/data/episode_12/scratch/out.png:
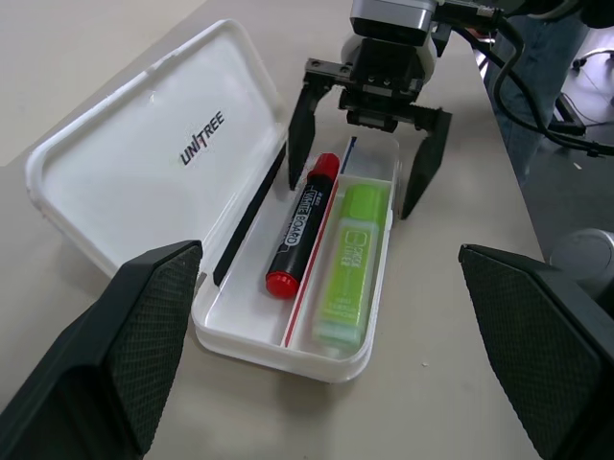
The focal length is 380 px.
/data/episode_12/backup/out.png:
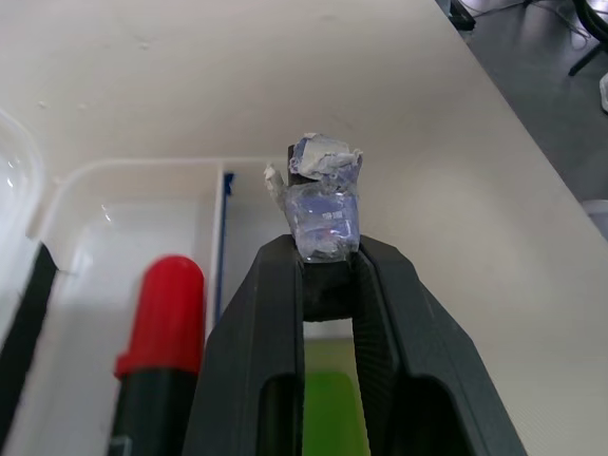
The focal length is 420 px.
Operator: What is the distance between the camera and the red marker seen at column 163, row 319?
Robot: 10.4 cm
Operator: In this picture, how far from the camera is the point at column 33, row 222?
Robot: 13.0 cm
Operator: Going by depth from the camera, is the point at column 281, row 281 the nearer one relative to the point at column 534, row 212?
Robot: yes
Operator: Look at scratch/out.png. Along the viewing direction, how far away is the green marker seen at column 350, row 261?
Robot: 20.7 cm
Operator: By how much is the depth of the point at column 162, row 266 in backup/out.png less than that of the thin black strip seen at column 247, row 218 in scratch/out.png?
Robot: 12.9 cm
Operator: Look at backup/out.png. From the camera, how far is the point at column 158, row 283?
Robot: 11.1 cm
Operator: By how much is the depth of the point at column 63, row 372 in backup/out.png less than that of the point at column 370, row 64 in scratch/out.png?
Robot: 12.7 cm
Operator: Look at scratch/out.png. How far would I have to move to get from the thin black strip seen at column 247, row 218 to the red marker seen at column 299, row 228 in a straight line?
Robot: 3.8 cm
